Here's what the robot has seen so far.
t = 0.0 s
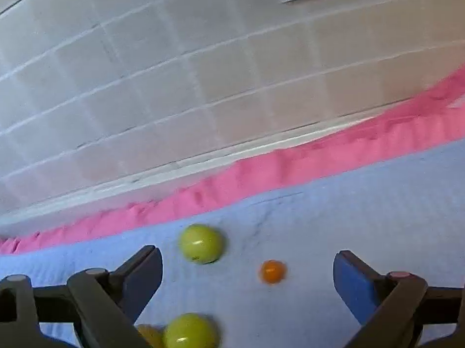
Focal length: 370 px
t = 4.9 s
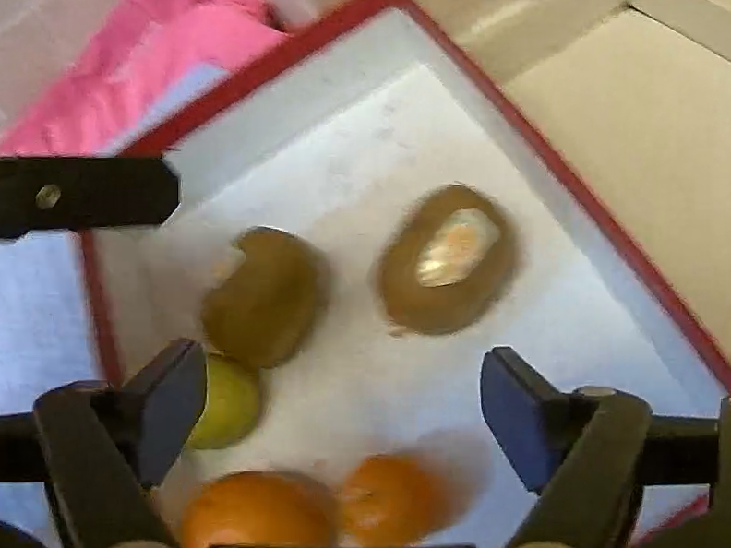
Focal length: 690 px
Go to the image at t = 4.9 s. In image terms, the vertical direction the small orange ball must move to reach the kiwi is up.
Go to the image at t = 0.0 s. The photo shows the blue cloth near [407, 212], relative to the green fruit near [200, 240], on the right.
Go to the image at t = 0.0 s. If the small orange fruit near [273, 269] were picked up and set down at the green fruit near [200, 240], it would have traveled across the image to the left.
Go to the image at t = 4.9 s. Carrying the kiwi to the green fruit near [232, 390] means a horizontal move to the left in the frame.
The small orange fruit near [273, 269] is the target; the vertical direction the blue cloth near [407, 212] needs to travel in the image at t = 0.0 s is down.
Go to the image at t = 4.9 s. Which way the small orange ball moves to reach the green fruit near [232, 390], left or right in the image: left.
